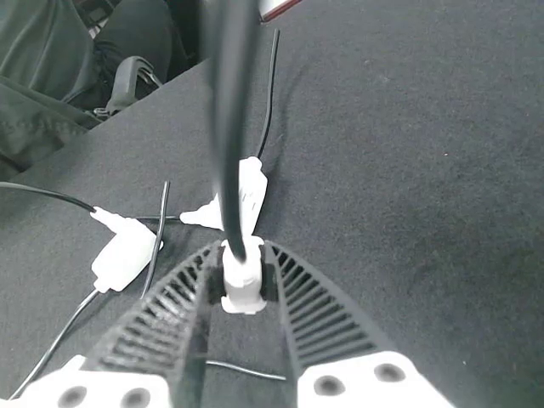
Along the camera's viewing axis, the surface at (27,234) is 358 millimeters out.
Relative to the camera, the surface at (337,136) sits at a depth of 271 millimeters.
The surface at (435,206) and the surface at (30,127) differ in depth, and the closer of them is the surface at (435,206).
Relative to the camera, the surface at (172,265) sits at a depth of 269 millimeters.
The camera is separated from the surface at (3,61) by 458 millimeters.
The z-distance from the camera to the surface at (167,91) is 395 millimeters.
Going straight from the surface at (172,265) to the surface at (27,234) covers 183 millimeters.
